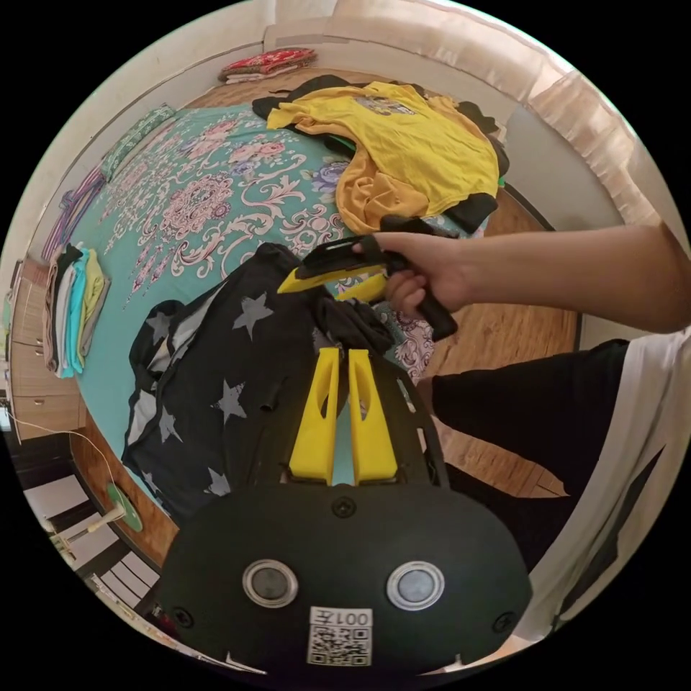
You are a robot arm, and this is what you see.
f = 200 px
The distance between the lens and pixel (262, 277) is 34 centimeters.
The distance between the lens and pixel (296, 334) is 33 centimeters.
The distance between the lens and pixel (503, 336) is 112 centimeters.
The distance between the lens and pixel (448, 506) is 4 centimeters.
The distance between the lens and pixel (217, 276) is 35 centimeters.
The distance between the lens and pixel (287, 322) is 33 centimeters.
